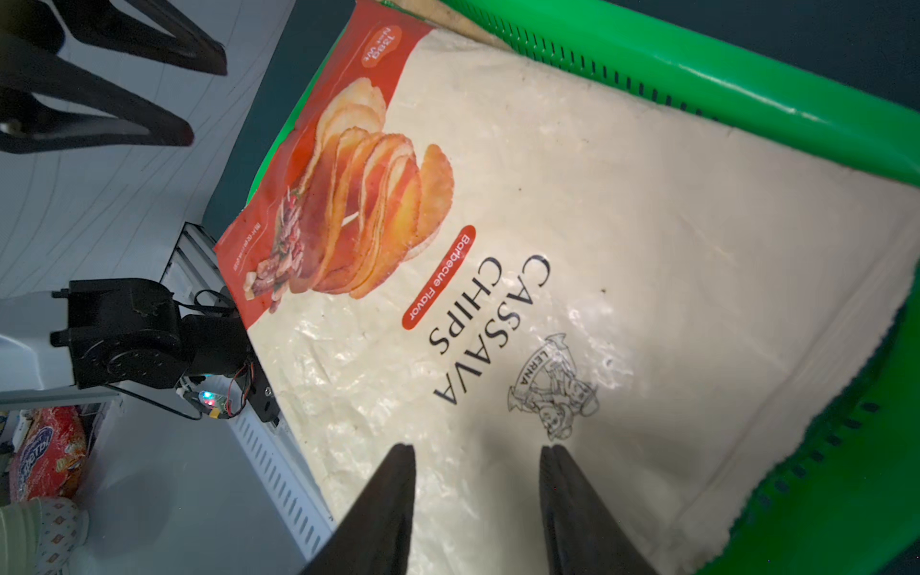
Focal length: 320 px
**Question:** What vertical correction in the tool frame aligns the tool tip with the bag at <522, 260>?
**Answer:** 3.8 cm up

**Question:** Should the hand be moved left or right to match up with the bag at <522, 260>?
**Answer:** right

